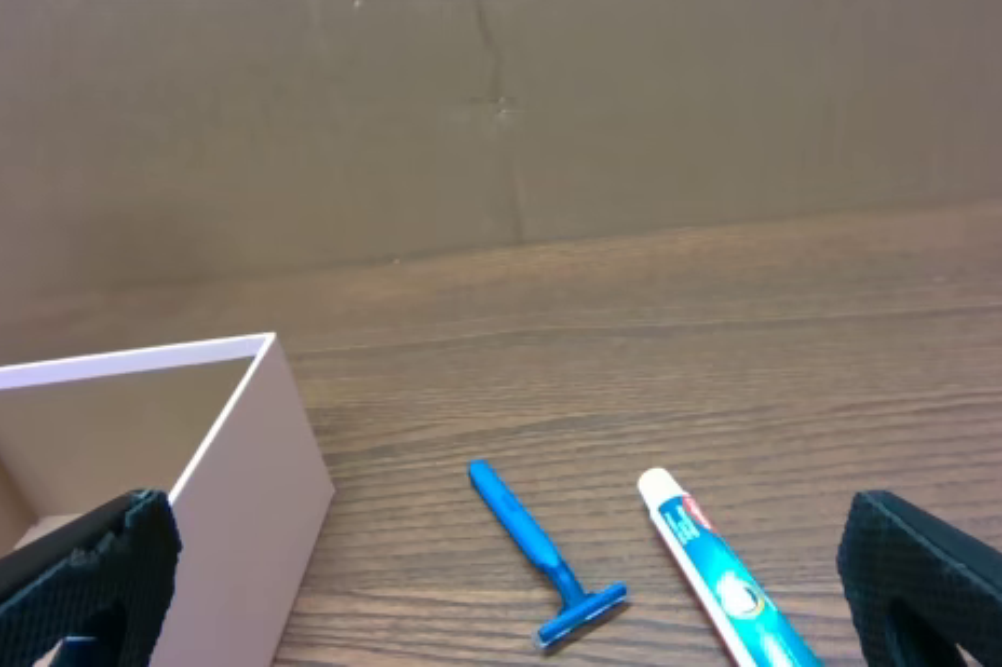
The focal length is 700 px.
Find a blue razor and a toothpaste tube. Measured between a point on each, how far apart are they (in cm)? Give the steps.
Blue razor: at (584, 605), depth ~ 28.2 cm
Toothpaste tube: at (756, 633), depth ~ 25.0 cm
Offset across the image ~ 5.8 cm
Depth offset = 28.2 - 25.0 = 3.2 cm
Straight-line distance = sqrt(offset across the image**2 + depth offset**2) = sqrt(5.8**2 + 3.2**2) = 6.6 cm
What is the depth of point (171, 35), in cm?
59.5
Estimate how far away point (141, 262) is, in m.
0.707
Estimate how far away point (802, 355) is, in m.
0.425
